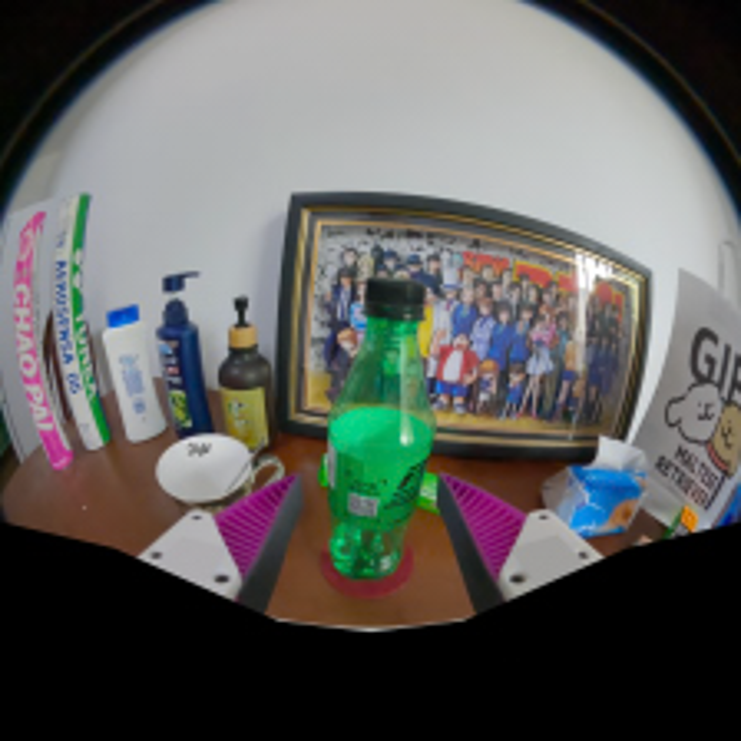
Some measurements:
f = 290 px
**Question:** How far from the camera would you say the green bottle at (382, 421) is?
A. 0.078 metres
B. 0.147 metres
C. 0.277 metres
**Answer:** B.

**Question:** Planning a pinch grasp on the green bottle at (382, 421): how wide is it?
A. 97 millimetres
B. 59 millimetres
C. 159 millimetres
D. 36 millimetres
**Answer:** B.

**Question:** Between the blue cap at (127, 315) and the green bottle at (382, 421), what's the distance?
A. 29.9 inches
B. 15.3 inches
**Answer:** B.

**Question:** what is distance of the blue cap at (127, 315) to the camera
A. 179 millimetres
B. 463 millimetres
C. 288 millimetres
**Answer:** C.

